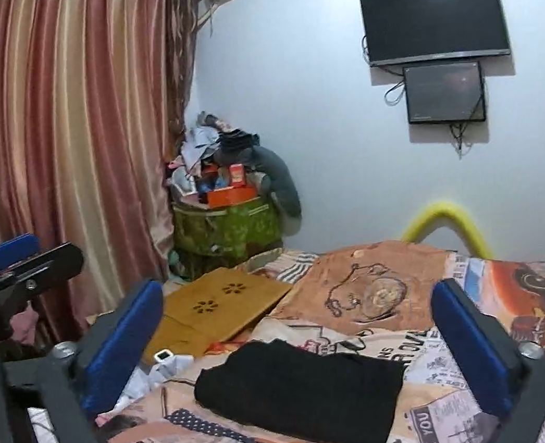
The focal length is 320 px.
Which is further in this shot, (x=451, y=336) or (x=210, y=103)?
(x=210, y=103)

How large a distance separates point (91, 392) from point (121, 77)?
208.4 cm

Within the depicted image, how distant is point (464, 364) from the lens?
0.289 feet

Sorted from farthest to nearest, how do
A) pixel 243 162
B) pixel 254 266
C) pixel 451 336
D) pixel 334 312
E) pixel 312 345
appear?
pixel 243 162
pixel 254 266
pixel 334 312
pixel 312 345
pixel 451 336

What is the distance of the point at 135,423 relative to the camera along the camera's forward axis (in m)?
0.416

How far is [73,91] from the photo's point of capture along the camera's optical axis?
4.757 feet

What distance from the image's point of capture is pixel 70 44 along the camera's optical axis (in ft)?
4.534

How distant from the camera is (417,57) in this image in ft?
4.205

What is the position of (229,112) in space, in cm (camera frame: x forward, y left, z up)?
(213.9, 30.7, 75.4)

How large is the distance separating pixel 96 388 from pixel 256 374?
1.591ft

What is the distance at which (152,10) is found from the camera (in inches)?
71.76

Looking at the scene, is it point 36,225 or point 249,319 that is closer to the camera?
point 249,319

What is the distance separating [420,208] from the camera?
1.568m

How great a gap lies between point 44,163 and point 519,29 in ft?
8.148

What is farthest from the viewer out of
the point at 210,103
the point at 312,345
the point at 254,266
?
the point at 210,103

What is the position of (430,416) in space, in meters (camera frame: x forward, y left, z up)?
(0.358, -0.217, -0.285)

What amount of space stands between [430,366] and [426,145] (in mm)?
1292

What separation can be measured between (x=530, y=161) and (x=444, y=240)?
0.622 meters

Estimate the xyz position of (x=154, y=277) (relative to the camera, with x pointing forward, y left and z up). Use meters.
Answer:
(1.844, 0.715, -0.343)

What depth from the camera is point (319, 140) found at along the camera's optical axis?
5.933 feet

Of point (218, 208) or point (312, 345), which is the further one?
point (218, 208)

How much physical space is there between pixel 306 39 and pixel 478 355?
1939 millimetres

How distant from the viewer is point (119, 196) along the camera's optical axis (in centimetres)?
171.8
